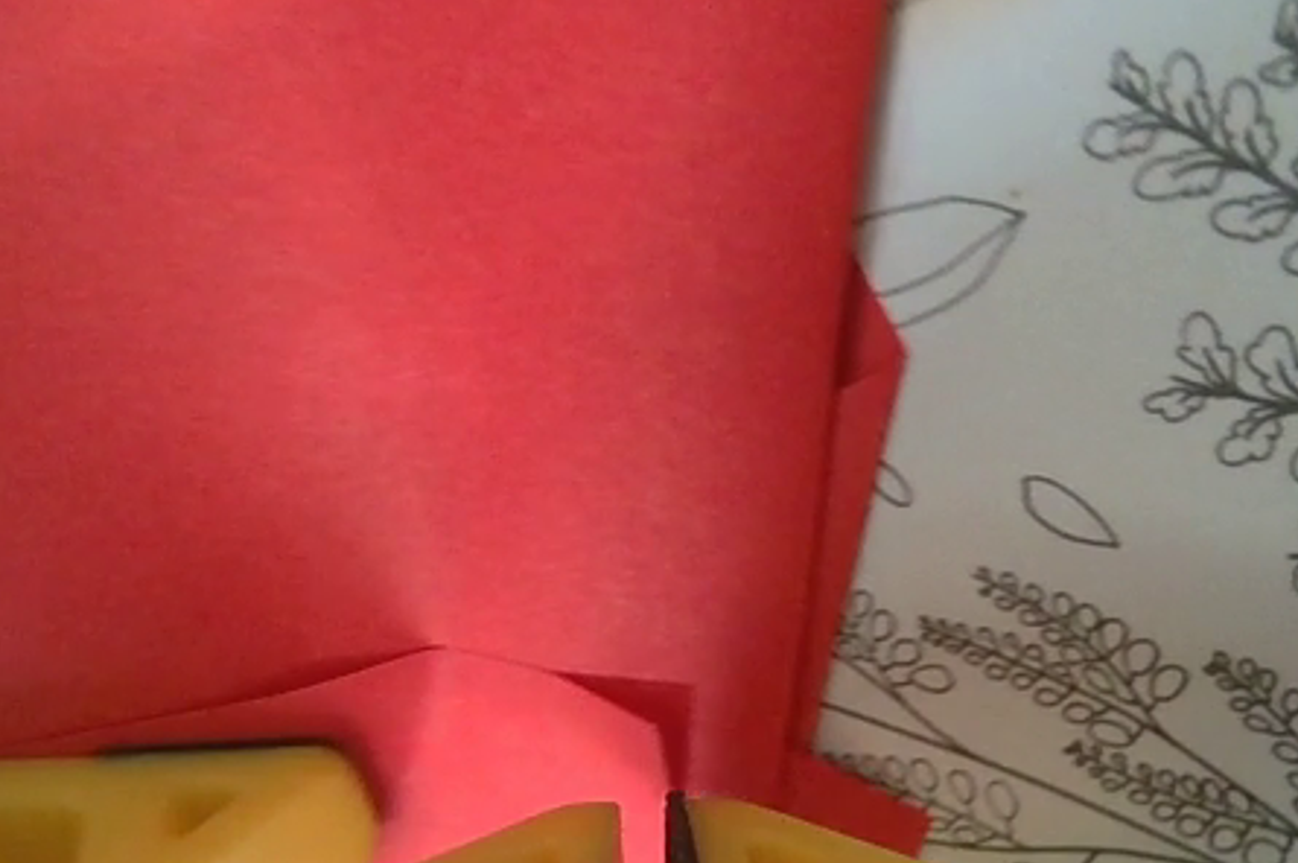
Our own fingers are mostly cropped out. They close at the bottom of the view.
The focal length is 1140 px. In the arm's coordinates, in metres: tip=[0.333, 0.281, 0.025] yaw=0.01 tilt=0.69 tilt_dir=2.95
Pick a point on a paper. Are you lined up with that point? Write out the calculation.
Paper: at (281, 211)
Spot straight below the gripper: (704, 805)
Offset right in the picture ≈ -0.031 m
Offset up in the picture ≈ 0.050 m
Picture right, in the arm's axes = (cos(yaw), sin(yaw)) = (cos(0.01), sin(0.01)) = (1.000, 0.010)
Picture up, in the arm's axes = (-sin(yaw), cos(yaw)) = (-0.010, 1.000)
Move = offset right · picture right + offset up · picture up = -0.031 · (1.000, 0.010) + 0.050 · (-0.010, 1.000) = (-0.032, 0.050) m
Goal = tip + move = (0.333, 0.281) + (-0.032, 0.050) = (0.301, 0.331) m
Length of the move = √((-0.032)² + 0.050²) = 0.059 m
Lined up (within 0.02 m)? 0.059 ≥ 0.02, so no
